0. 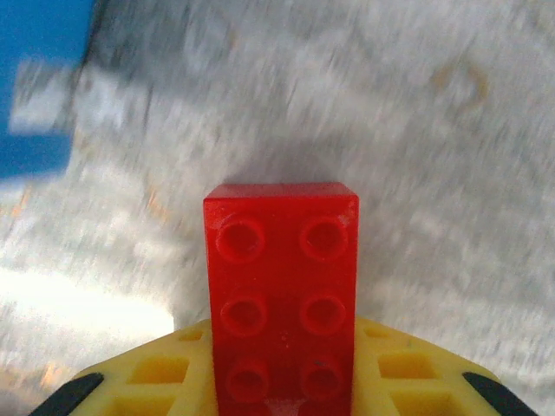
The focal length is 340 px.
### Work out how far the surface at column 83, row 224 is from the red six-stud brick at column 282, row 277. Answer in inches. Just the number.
2.2

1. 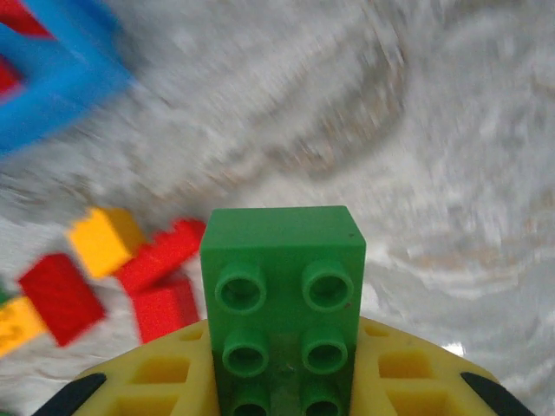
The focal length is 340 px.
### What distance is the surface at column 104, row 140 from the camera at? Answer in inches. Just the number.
10.4

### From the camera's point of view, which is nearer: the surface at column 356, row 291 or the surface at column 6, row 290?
surface at column 356, row 291

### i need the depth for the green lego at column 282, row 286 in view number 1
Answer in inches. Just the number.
2.7

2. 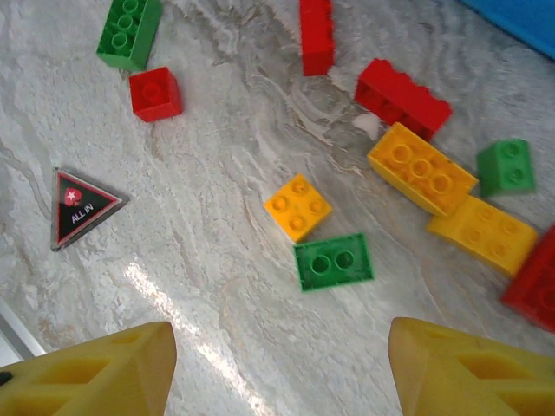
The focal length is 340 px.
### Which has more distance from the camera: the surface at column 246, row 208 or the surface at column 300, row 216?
surface at column 246, row 208

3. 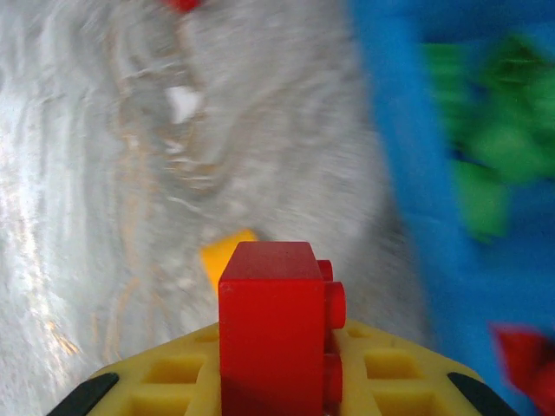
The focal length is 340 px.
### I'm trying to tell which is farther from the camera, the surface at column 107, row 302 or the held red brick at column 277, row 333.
surface at column 107, row 302

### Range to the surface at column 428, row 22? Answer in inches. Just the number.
7.9

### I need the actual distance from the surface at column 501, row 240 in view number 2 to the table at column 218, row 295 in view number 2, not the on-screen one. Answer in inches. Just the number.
7.6

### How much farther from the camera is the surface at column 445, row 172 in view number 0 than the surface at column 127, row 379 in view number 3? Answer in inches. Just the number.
1.0

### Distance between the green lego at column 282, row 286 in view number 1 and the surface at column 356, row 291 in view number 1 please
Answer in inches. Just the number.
0.6

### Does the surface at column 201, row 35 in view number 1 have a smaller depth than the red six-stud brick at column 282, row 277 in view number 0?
No.

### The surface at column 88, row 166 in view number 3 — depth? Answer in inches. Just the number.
7.4

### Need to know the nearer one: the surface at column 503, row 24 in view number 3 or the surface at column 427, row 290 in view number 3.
surface at column 427, row 290 in view number 3

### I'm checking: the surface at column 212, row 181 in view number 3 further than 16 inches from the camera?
No.

